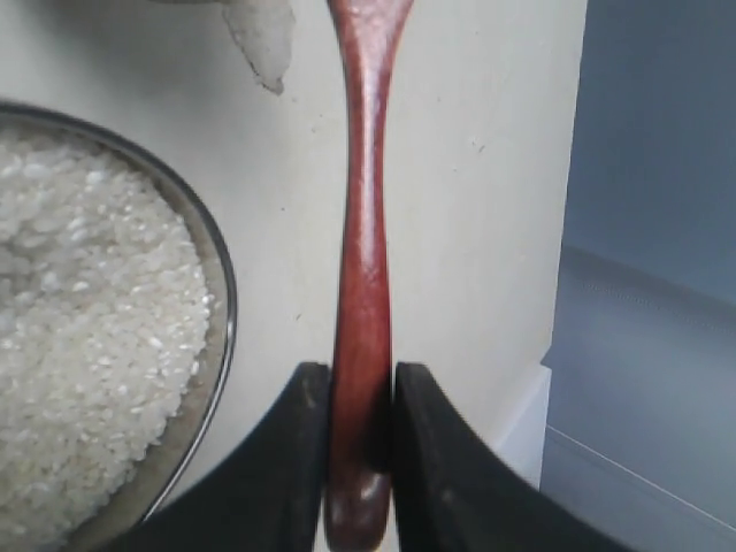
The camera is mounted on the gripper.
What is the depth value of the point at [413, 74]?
Roughly 12.5 inches.
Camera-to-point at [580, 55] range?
Roughly 20.3 inches.
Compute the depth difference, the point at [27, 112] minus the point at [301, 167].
Roughly -6.3 inches.
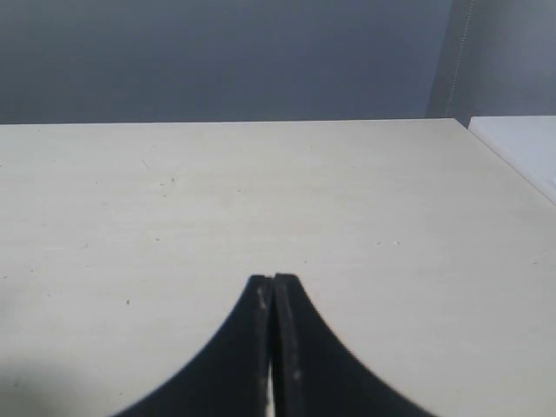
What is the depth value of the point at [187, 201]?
Roughly 19.1 inches.
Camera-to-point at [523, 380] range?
Roughly 12.0 inches.
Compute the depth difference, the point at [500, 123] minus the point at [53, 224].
Roughly 8.9 inches.
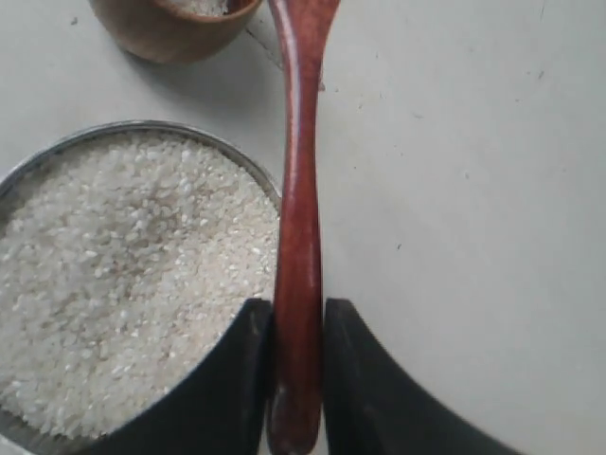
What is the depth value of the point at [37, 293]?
Roughly 6.9 inches.
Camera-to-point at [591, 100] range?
Roughly 16.9 inches.
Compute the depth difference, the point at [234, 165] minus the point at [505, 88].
Roughly -6.5 inches.
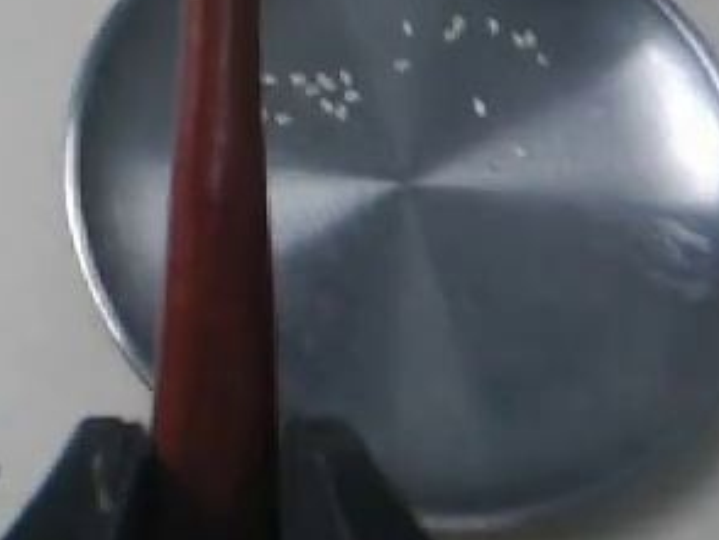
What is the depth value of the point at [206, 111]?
Roughly 4.3 inches.
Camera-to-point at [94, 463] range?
Roughly 4.1 inches.
